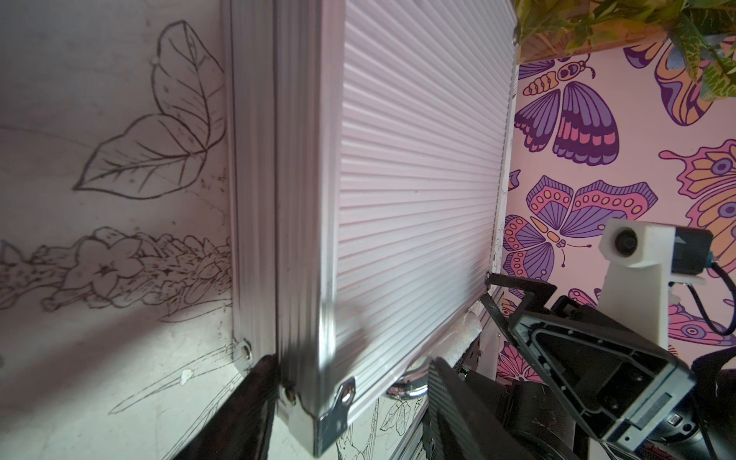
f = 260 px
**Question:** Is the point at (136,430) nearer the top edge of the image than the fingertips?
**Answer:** nope

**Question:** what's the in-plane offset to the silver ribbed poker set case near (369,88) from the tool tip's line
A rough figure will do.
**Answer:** right 0 cm; up 9 cm

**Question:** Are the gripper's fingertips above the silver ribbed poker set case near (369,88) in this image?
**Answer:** nope

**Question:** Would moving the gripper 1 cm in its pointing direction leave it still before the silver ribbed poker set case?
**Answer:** yep

